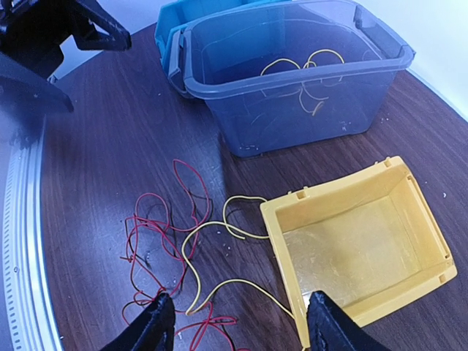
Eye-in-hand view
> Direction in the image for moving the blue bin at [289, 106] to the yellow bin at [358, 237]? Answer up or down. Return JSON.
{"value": "down"}
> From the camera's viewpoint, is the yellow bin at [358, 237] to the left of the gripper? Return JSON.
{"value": false}
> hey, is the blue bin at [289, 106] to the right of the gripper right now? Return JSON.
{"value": true}
